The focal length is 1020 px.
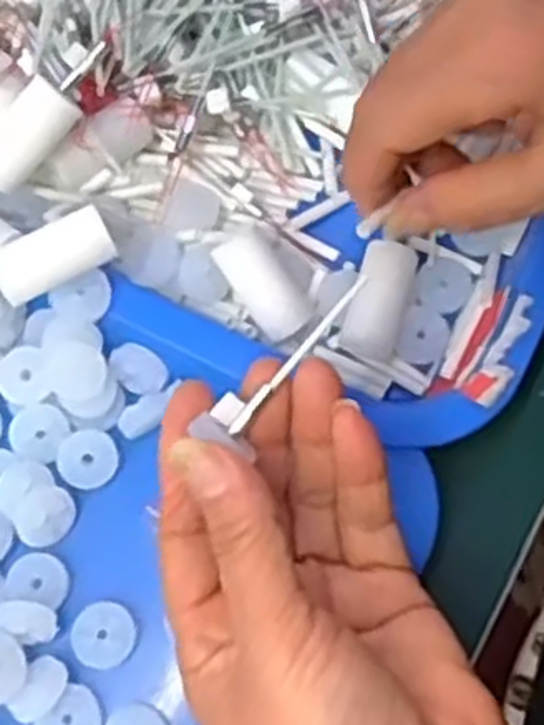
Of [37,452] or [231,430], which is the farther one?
[37,452]

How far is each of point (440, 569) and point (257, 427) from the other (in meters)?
0.093

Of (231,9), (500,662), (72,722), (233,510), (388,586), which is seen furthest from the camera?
(500,662)

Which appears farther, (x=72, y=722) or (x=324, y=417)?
(x=72, y=722)

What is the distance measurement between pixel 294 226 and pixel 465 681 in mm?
183

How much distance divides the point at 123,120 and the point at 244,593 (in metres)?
0.191

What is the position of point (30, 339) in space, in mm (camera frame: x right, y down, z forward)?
(-87, -9, 365)

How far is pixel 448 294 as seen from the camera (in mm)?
382

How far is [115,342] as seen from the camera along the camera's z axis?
1.177 ft

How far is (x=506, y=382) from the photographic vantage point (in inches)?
13.50

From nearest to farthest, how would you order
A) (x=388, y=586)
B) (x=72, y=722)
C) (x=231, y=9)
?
(x=388, y=586), (x=72, y=722), (x=231, y=9)

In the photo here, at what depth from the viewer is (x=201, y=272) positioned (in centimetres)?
36.9

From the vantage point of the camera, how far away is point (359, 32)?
1.307 ft

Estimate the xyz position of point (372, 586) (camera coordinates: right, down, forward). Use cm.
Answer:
(2.9, 6.4, 29.9)

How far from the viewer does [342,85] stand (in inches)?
15.38

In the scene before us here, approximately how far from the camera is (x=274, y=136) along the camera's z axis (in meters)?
0.391

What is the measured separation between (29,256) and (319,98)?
5.23 inches

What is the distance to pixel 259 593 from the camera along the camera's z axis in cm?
25.7

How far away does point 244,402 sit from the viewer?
28.9 centimetres

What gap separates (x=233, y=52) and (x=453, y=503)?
0.616ft

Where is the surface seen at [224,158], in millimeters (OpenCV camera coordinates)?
(-18, -80, 391)

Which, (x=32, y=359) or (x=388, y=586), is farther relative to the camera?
(x=32, y=359)

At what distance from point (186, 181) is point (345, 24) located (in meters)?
0.093
